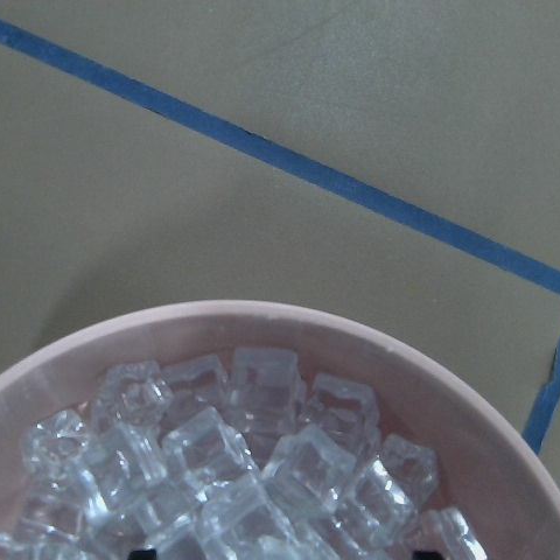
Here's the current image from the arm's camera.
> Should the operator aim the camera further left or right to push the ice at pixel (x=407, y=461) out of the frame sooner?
left
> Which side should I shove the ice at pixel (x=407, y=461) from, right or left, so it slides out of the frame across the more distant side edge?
right
